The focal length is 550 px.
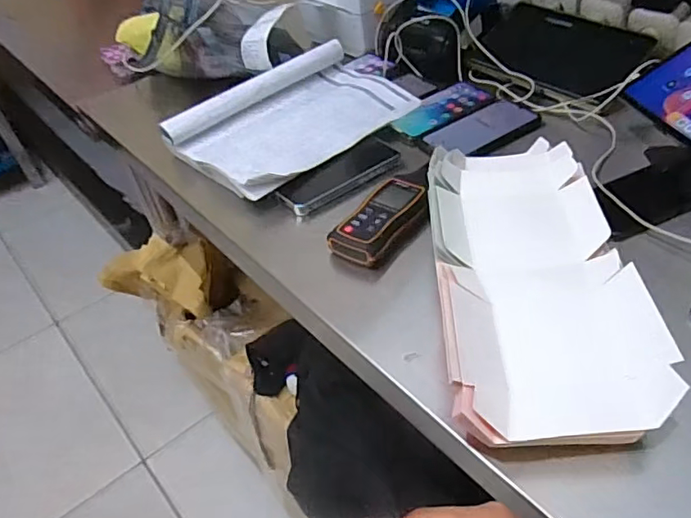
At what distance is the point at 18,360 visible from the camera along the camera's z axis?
1.599 m

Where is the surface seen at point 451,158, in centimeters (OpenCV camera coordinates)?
(12.7, -12.0, 63.6)

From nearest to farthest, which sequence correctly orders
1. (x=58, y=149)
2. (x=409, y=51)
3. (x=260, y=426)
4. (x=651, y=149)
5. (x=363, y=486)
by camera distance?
1. (x=363, y=486)
2. (x=651, y=149)
3. (x=260, y=426)
4. (x=409, y=51)
5. (x=58, y=149)

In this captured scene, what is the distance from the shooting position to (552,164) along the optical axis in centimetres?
59.3

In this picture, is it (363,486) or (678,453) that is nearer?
(678,453)

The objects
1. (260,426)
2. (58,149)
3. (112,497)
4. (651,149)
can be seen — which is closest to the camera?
(651,149)

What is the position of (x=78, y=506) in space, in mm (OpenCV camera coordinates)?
(-582, 548, 1302)

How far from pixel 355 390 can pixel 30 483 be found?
1113mm

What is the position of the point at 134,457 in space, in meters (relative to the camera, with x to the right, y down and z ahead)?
(-0.492, 0.470, 1.379)

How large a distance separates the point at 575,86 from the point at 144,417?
50.20 inches

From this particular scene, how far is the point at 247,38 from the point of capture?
87.4 cm

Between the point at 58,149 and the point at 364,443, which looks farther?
the point at 58,149

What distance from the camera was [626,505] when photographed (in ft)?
1.308

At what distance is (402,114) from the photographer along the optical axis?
0.760 metres

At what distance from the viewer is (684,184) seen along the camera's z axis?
0.596 m

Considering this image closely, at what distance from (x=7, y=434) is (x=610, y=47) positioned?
157.8cm

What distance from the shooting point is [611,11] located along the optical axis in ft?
2.771

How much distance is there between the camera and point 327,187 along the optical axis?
669mm

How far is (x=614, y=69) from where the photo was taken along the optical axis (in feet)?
2.886

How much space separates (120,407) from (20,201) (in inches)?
41.05

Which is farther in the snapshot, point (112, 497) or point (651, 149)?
point (112, 497)

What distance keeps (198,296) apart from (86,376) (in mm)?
721

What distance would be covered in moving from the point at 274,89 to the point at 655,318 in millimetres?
596
